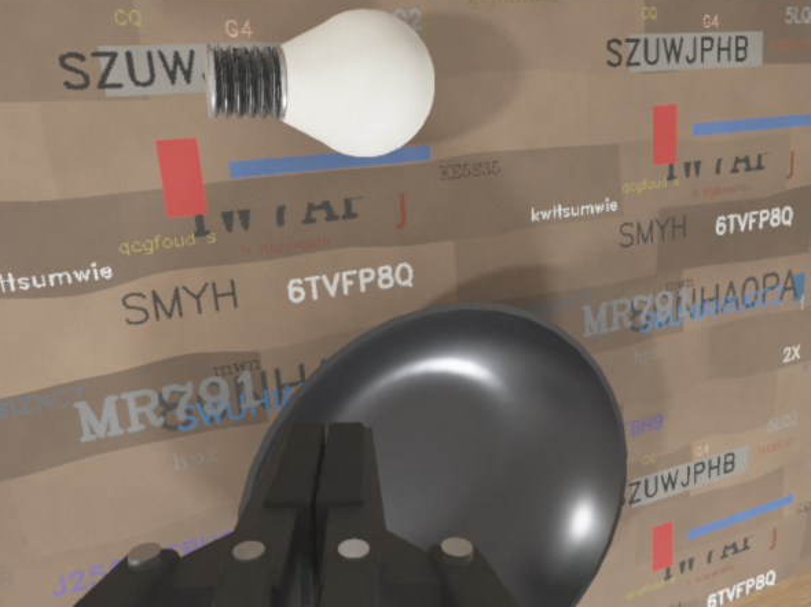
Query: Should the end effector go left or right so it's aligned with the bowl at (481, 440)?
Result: Right.
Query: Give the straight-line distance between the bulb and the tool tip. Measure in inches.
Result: Approx. 4.9 inches.
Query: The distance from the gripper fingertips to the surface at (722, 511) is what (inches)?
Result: Approx. 12.9 inches.
